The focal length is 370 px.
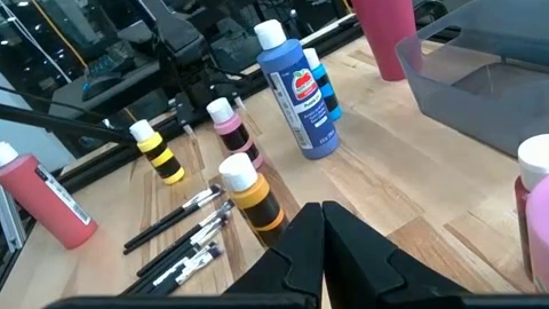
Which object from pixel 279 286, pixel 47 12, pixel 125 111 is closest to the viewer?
pixel 279 286

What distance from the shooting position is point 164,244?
443 millimetres

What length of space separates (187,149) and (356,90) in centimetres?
30.1

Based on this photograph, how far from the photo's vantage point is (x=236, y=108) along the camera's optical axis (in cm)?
70.7

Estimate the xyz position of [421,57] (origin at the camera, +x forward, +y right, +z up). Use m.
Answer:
(0.437, 0.177, 0.116)

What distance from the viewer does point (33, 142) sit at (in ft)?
9.828

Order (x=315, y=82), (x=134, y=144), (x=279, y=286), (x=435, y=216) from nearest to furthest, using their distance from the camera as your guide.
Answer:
(x=279, y=286)
(x=435, y=216)
(x=315, y=82)
(x=134, y=144)

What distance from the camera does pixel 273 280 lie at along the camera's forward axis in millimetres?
61

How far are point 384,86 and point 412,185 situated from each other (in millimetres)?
226

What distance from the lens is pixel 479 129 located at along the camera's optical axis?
352 mm

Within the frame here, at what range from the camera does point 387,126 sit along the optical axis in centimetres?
44.1

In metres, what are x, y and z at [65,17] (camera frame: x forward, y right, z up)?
(3.408, -1.882, 1.236)

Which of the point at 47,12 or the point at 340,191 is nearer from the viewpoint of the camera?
the point at 340,191

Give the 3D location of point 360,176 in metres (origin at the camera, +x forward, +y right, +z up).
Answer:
(0.386, 0.091, -0.023)

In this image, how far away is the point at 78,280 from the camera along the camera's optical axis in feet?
1.503

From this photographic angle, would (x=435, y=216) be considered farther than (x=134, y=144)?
No

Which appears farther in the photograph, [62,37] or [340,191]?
[62,37]

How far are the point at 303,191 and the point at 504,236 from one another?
0.201 m

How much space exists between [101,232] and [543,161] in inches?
20.79

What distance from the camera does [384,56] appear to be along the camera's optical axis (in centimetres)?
51.1

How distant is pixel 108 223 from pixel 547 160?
53.5cm

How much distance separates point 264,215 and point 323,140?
14.7cm

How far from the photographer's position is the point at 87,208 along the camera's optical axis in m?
0.623
